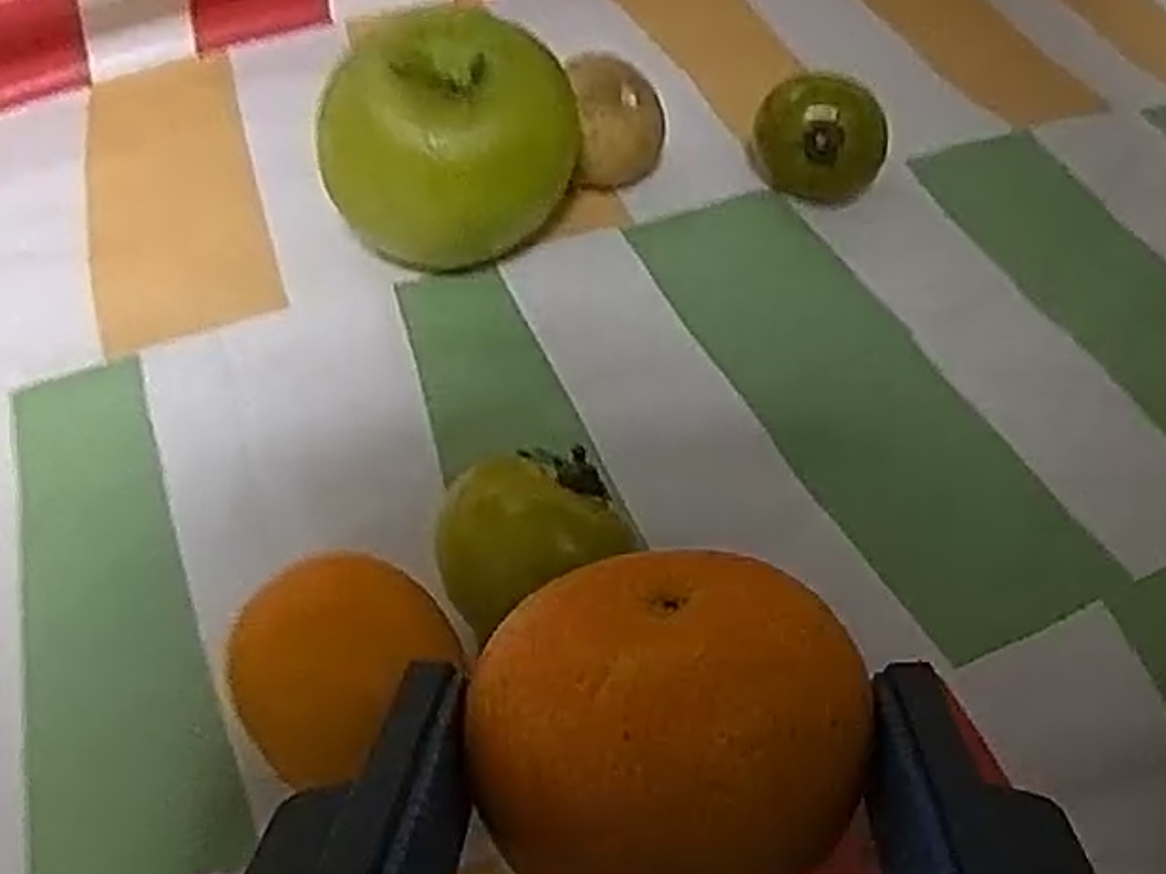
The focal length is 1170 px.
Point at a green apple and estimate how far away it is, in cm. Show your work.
Position in the image: (449, 135)
Edge pixels: (320, 172), (576, 103)
Apparent span = √((576 − 320)² + (172 − 103)²) = 265 px
Actual span ≈ 4.8 cm
Distance = focal length × actual span / apparent span = 1170 × 4.8 / 265 = 21.2 cm
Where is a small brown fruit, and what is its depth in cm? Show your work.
Position in the image: (616, 116)
Edge pixels: (612, 57), (623, 187)
Apparent span = √((623 − 612)² + (187 − 57)²) = 130 px
Actual span ≈ 2.7 cm
Distance = focal length × actual span / apparent span = 1170 × 2.7 / 130 = 24.3 cm
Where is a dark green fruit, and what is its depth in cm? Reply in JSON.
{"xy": [818, 139], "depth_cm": 23.3}
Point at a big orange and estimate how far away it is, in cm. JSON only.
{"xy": [672, 740], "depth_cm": 10.1}
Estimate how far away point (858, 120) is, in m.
0.233
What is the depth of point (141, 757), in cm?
14.9
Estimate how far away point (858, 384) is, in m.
0.208
